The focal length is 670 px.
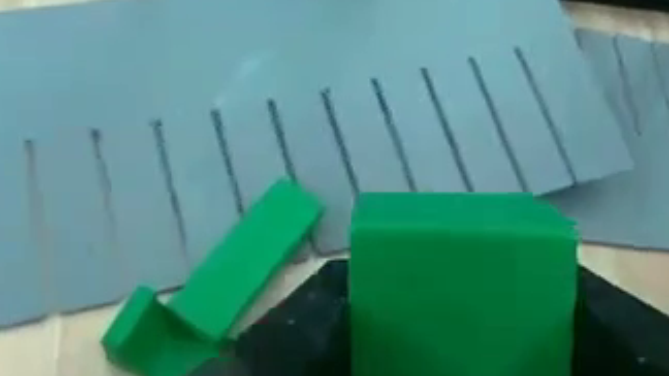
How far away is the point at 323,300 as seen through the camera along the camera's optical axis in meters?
0.089

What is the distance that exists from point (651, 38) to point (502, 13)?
16.2 centimetres

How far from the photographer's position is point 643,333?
75 mm

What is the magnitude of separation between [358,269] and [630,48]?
47.4 cm

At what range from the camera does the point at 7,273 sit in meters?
0.328

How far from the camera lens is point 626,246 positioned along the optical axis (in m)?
0.400

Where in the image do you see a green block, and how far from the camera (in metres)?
(461, 310), 0.089 metres

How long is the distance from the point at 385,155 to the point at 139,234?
0.140m

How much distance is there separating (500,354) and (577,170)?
0.328 m

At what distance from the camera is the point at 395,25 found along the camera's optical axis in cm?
41.8

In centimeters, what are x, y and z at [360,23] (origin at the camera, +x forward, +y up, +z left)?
(41.8, 10.3, -1.7)

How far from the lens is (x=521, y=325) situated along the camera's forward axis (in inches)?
3.48

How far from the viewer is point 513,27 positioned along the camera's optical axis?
0.420 metres

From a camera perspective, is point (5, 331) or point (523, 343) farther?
point (5, 331)

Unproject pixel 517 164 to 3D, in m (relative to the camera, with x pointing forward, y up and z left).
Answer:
(0.391, 0.014, -0.109)

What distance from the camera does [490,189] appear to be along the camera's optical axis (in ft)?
1.261

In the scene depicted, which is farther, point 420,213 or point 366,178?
point 366,178

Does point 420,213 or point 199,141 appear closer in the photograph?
point 420,213
